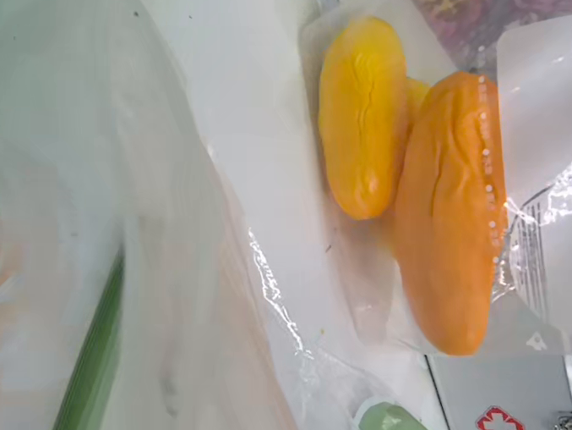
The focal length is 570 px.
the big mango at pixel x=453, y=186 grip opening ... 6.9 cm
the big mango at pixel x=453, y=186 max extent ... 15.7 cm
